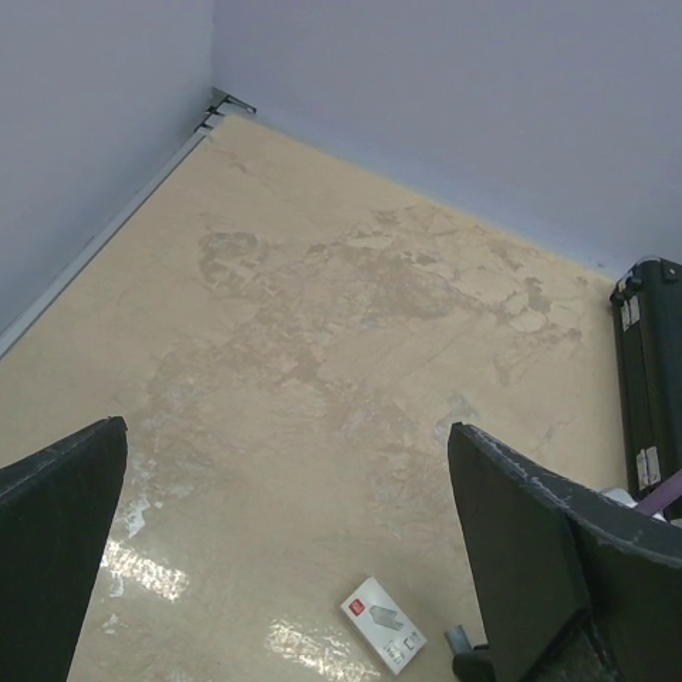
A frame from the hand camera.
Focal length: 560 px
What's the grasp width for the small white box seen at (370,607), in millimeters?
Around 29 millimeters
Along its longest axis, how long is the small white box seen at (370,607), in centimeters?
Around 5.3 centimeters
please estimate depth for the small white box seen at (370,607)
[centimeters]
Around 36.2 centimeters
